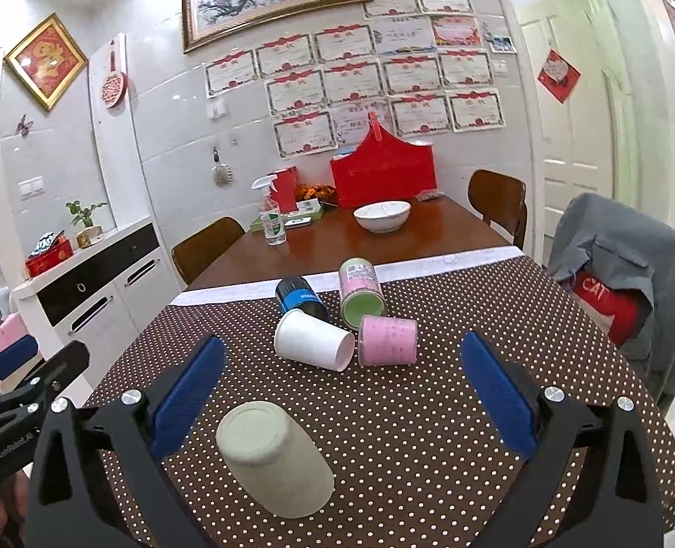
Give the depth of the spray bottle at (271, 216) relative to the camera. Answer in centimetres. 91cm
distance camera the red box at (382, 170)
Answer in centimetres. 112cm
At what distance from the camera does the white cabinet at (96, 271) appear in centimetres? 104cm
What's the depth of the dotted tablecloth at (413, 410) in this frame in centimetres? 30cm
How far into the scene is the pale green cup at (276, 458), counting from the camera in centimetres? 18cm
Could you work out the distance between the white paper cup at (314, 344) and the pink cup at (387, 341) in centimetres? 9cm
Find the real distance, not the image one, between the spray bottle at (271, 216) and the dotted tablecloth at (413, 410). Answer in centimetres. 76cm
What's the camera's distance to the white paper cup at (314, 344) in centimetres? 37cm
